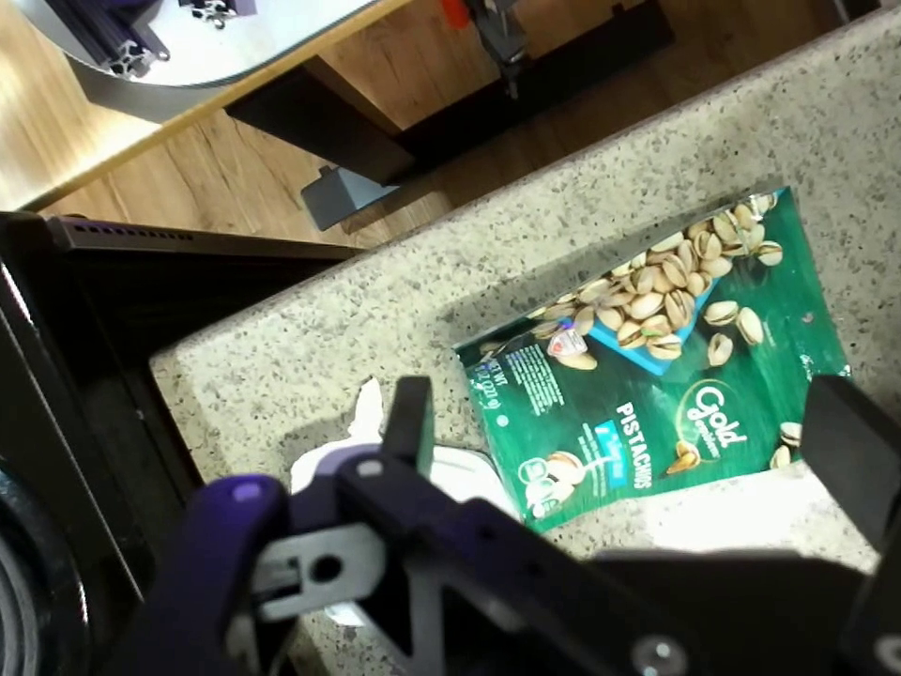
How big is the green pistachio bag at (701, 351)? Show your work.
Real size ~ 19.6 cm
Edges: (483, 423), (826, 311)
Size in the image = sqrt((826 - 483)**2 + (423 - 311)**2) = 361 px
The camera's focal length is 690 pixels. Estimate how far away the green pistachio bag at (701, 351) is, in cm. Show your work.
Depth = focal length * real size / size in the image = 690 * 19.6 / 361 = 37.5 cm
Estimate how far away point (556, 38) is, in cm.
110.3
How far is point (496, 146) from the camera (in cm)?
116.7
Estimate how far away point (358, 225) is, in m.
1.20
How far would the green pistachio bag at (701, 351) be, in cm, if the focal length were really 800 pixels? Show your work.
Depth = focal length * real size / size in the image = 800 * 19.6 / 361 = 43.4 cm
